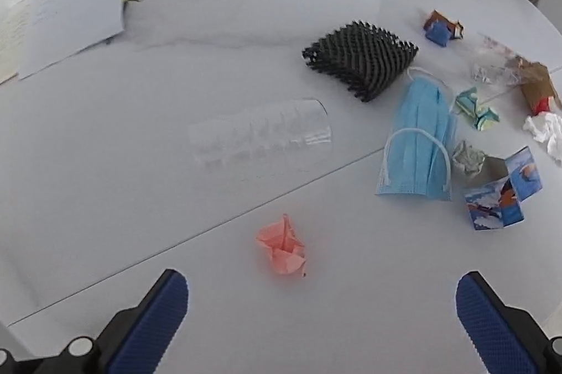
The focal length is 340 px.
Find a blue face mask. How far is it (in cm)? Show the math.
Location: (419, 141)
Edge pixels: (392, 134), (454, 140)
Apparent size = sqrt((454 - 392)^2 + (140 - 134)^2) = 62 px
Actual size ≈ 6.2 cm
Depth = focal length * actual size / apparent size = 340 * 6.2 / 62 = 34.0 cm
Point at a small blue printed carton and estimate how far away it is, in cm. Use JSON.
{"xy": [502, 194], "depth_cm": 27.4}
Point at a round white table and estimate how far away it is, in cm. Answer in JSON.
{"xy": [107, 224], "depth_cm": 27.3}
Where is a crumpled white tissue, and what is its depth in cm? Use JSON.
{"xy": [556, 138], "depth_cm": 37.0}
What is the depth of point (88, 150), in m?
0.31
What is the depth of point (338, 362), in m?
0.23
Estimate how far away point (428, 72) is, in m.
0.42
